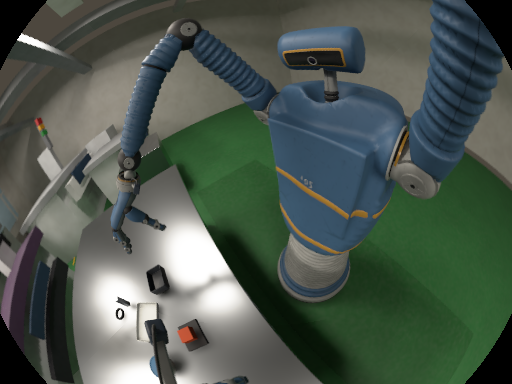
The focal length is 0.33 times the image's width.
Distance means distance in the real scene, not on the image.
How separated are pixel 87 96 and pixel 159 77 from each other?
5.69 metres

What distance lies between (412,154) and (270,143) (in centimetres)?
290.0

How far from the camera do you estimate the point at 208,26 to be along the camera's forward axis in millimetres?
3471

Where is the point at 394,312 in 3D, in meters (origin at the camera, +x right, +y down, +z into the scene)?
(1.114, 0.969, 0.799)

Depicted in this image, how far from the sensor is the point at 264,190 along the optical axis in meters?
2.13

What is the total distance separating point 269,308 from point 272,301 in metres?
0.07

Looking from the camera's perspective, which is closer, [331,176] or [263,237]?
[331,176]

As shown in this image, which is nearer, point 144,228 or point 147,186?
point 144,228

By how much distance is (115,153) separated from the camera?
7.309 ft

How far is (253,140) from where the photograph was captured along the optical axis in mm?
3223

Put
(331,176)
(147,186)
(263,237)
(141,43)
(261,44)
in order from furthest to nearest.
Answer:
(261,44) > (141,43) > (263,237) > (147,186) > (331,176)

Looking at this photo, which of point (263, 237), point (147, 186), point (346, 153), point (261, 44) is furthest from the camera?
point (261, 44)

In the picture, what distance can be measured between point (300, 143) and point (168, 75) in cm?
553.1

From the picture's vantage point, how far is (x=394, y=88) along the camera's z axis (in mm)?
3051

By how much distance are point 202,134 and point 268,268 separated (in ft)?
12.49

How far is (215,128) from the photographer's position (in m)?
4.24

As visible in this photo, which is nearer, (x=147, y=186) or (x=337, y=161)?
(x=337, y=161)

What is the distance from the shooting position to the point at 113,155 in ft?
7.28

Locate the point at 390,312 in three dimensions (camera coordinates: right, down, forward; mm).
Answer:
(1076, 964, 815)

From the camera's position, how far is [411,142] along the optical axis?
20.8 cm

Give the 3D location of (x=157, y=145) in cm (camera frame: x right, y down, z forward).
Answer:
(-127.2, -60.0, 189.8)

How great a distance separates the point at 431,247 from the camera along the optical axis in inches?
40.25

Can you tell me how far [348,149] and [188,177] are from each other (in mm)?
2777
